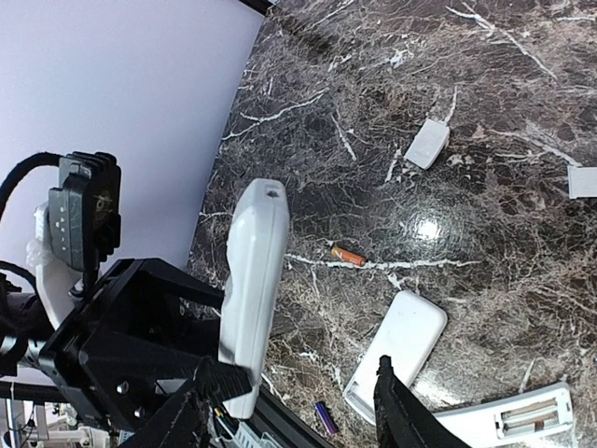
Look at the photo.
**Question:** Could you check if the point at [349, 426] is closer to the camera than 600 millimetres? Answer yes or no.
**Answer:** Yes

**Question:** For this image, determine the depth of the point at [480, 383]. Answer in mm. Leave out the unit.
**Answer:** 211

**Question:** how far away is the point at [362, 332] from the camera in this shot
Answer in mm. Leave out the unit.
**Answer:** 312

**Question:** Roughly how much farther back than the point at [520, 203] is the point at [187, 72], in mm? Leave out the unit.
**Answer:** 391

